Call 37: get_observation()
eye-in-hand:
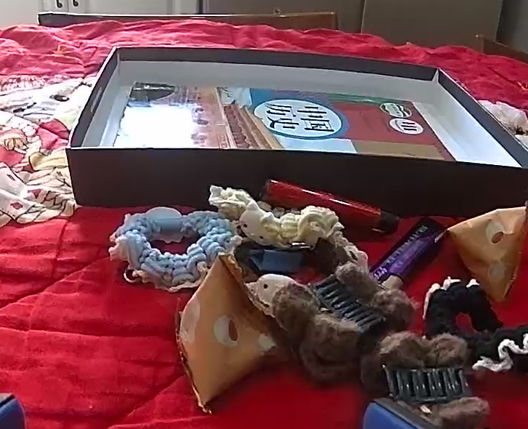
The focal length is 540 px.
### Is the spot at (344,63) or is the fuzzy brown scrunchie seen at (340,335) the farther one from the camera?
The spot at (344,63).

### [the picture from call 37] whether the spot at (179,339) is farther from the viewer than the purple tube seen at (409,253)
No.

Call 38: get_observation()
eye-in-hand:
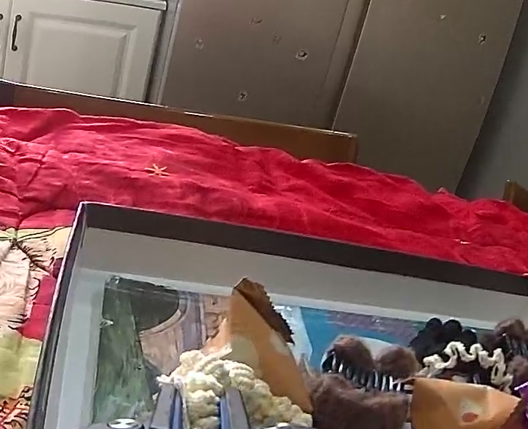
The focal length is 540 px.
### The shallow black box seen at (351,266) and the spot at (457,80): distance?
129 cm.

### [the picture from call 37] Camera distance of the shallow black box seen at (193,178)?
32 cm.

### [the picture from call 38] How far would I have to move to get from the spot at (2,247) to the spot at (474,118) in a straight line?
147 cm.

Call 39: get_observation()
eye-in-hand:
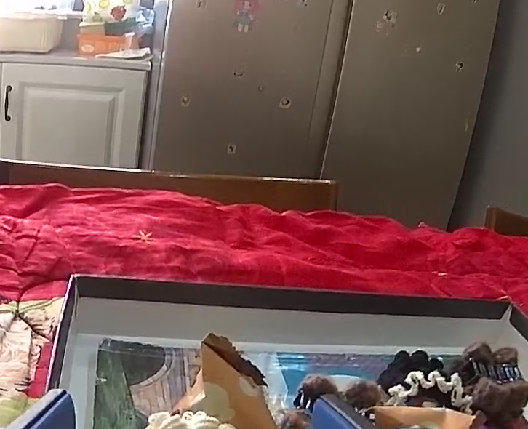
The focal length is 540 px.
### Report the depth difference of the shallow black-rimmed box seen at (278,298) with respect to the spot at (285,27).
-97 cm.

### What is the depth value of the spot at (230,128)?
136 cm.

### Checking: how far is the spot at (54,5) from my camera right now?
178 cm.

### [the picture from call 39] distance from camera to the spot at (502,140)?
150 cm.

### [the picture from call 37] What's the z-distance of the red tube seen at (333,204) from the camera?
31 cm.

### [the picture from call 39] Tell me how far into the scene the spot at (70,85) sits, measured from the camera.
155 cm.

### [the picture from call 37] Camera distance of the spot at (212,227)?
28 cm.

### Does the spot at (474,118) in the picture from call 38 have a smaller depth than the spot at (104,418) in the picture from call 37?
No.

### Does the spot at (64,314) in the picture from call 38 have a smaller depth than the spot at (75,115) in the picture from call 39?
Yes.

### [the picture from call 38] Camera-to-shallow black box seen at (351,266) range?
32 cm.

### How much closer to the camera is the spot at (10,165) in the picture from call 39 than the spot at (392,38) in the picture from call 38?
75 cm.

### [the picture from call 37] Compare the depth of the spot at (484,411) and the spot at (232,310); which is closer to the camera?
The spot at (484,411).

